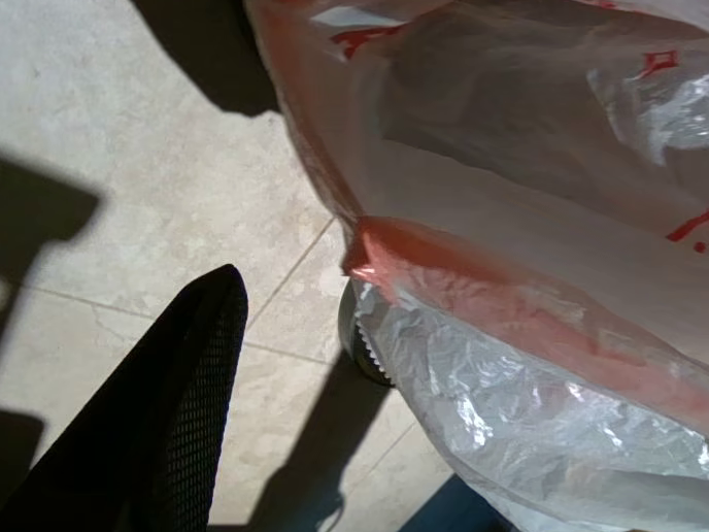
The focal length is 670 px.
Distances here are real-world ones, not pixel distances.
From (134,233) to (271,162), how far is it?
0.350 feet

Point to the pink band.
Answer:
(519, 297)

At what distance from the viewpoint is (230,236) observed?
0.521 m

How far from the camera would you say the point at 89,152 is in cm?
43.8

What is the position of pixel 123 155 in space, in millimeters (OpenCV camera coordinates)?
(-144, -69, 449)

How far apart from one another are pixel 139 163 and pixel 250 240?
0.106 m

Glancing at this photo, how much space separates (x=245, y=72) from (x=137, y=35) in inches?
2.63

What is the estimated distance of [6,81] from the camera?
39.6 centimetres

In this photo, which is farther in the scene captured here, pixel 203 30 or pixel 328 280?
pixel 328 280

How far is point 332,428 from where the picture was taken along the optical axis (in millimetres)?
737

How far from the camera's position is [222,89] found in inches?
17.63

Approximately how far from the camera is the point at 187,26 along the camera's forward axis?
0.415 m

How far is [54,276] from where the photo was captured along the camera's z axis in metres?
0.482

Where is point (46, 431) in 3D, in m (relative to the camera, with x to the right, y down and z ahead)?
(-0.246, 0.134, 0.562)

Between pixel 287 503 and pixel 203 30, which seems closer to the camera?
pixel 203 30

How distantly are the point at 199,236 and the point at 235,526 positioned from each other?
16.13 inches

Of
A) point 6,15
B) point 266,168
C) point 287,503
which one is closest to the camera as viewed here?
point 6,15

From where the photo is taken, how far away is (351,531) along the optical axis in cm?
90.5
